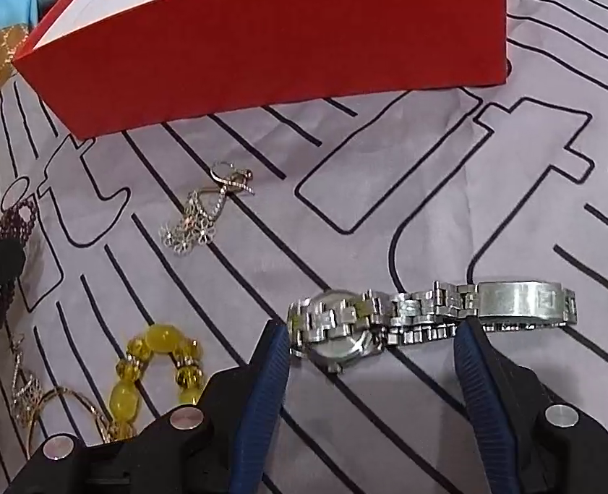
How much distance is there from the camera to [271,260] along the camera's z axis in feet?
0.507

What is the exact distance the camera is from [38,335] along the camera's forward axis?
17.8 cm

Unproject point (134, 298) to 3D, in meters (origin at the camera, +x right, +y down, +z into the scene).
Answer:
(-0.068, 0.021, 0.168)

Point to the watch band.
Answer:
[520, 304]

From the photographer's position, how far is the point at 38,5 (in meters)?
0.391

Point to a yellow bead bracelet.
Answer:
(151, 365)

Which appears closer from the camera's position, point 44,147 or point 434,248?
point 434,248

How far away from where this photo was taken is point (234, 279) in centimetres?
15.6

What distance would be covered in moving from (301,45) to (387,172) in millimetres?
58

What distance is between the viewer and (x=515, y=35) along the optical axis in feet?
0.540

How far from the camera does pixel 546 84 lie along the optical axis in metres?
0.148

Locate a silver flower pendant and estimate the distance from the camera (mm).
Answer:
[202,220], 172 mm

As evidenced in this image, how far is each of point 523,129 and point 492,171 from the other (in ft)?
0.073

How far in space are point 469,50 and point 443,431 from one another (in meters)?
0.129

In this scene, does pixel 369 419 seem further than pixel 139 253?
No

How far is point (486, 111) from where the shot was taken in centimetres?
15.2

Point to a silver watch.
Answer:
(339,333)

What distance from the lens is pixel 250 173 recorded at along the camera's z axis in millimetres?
175

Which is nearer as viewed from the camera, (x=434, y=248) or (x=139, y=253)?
(x=434, y=248)

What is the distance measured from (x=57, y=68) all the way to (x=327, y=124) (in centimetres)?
13.5

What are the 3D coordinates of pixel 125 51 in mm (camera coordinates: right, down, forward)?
(-79, -80, 167)
